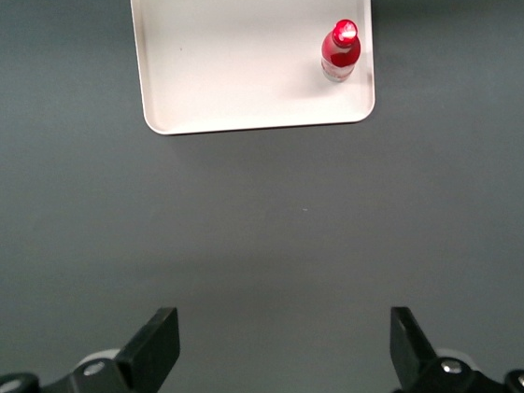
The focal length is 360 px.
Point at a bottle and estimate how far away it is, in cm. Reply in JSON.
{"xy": [341, 47], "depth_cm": 41.8}
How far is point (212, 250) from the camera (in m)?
0.630
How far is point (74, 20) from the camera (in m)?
0.583
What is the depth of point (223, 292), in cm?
64.0
